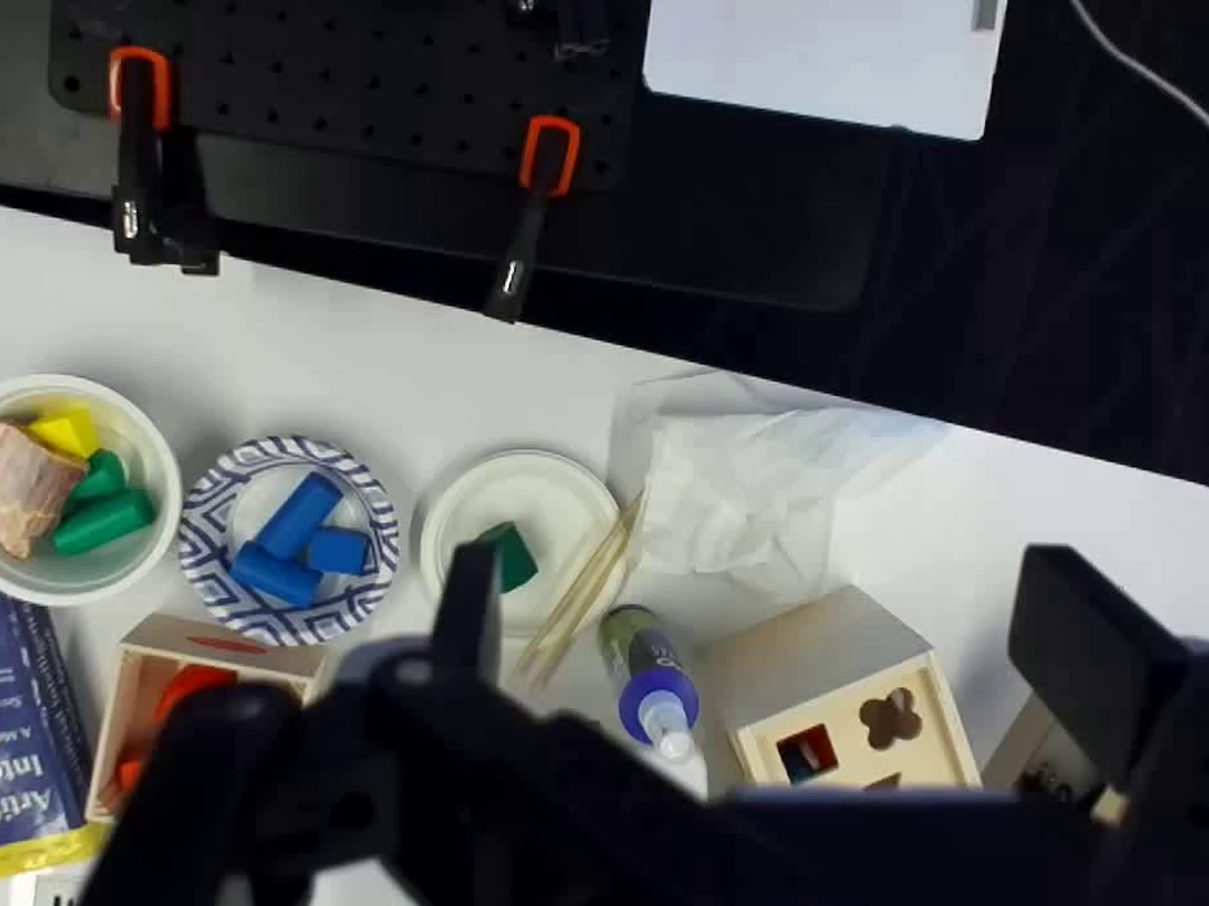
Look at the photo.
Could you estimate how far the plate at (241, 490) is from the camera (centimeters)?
66.9 centimeters
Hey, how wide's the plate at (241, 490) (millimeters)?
157 millimeters
